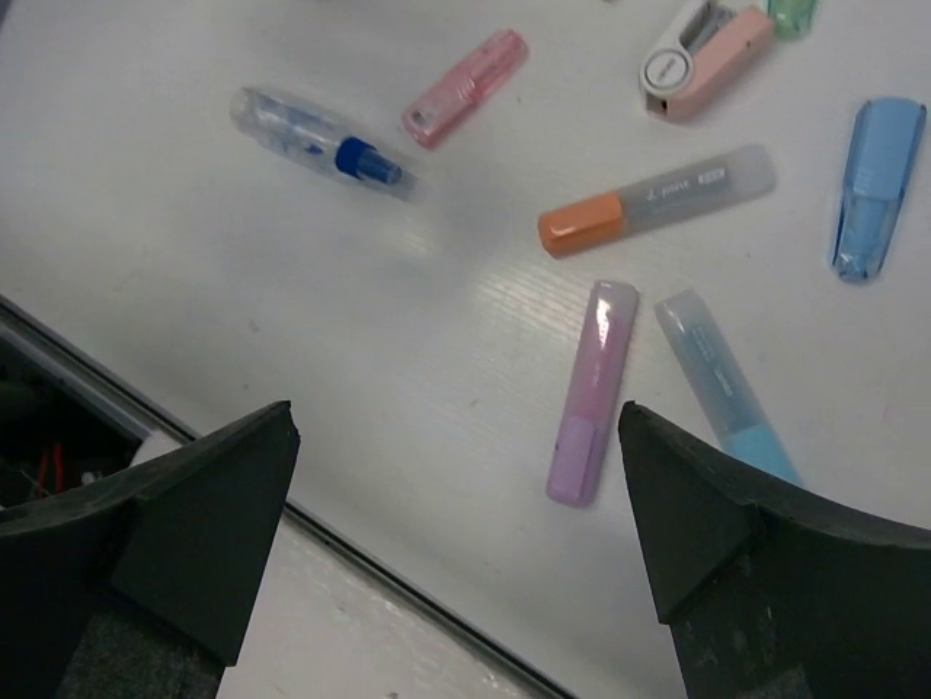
the purple highlighter located at (600, 357) - width = 0.02 m
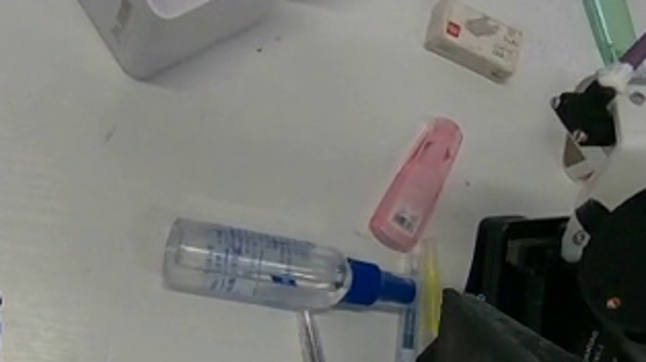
the small eraser - width = 0.03 m
